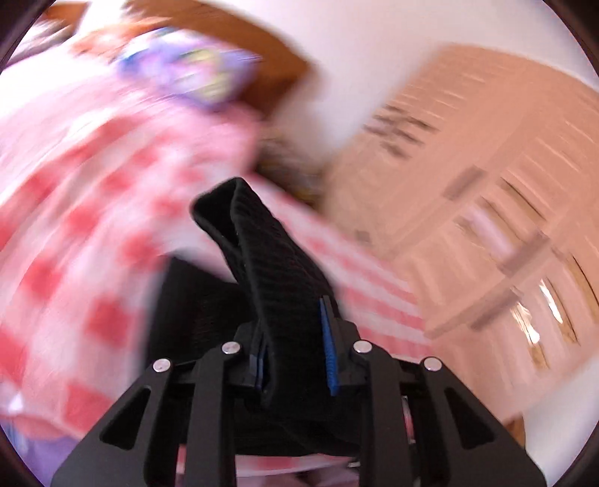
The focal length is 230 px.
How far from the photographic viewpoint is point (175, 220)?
339 mm

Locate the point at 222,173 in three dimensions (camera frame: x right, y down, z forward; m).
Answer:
(-0.178, -0.173, 0.502)

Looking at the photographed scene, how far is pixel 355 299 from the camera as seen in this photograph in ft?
1.756

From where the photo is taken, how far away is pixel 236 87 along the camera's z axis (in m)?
0.979

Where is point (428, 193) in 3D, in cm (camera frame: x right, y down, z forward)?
(59.1, -24.7, 91.4)

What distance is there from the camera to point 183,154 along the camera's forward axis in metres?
0.450

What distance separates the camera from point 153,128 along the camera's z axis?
431 millimetres

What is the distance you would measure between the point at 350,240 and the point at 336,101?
4.459ft

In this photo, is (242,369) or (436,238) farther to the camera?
(436,238)

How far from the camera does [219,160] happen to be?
52.9 cm

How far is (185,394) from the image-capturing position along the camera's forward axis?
0.204 feet

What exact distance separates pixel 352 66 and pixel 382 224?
49.55 inches

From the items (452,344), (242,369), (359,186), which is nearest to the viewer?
(242,369)

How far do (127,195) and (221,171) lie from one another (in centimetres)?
25.1

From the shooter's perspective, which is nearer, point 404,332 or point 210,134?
point 404,332

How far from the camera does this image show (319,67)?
131.4cm

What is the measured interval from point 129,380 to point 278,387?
210mm
